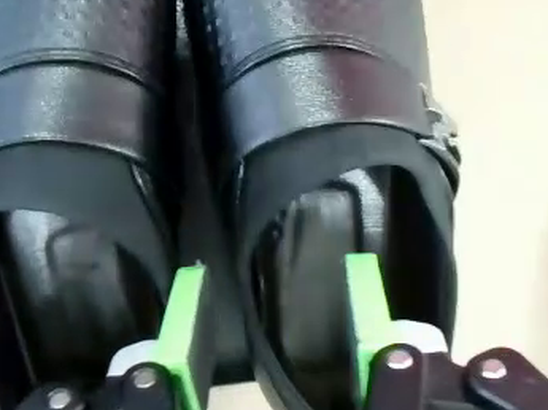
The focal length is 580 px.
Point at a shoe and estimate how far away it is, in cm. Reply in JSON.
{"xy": [331, 150], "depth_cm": 13.8}
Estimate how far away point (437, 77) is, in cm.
34.0
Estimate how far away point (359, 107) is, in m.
0.142
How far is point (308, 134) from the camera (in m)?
0.140
